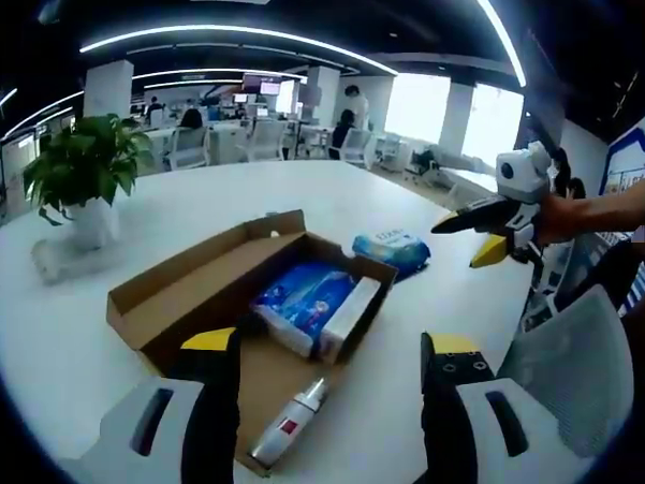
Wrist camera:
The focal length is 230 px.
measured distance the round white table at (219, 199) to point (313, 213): 292 millimeters.
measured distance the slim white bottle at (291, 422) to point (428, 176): 5024 millimeters.
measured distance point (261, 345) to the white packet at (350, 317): 121 millimeters.
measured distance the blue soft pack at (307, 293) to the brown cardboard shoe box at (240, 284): 84 millimeters.
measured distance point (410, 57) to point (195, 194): 5509 millimeters.
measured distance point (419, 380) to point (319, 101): 4142 millimeters.
